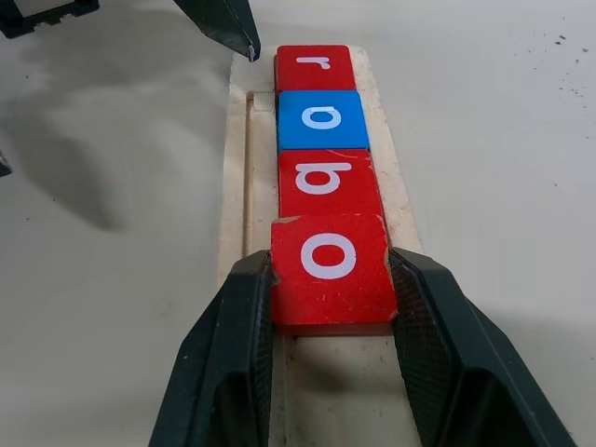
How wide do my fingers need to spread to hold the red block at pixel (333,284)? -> My estimate is 2.8 centimeters.
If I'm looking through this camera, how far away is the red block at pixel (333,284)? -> The red block at pixel (333,284) sits about 8.9 centimeters away.
